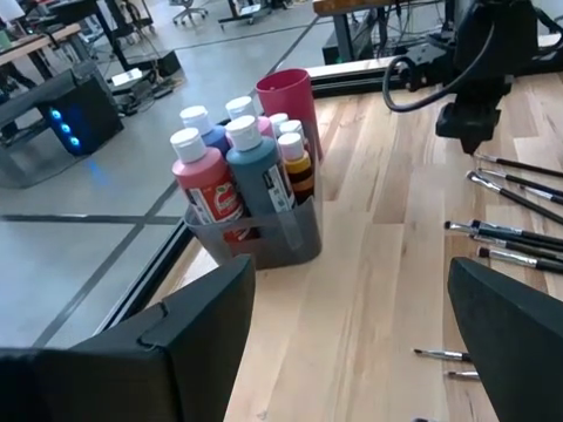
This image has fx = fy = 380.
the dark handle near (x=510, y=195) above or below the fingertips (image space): above
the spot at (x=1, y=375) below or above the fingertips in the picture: below
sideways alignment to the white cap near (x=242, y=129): left 79 mm
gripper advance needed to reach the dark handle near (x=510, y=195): 313 mm
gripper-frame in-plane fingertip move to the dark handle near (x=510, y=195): right 205 mm, then down 69 mm
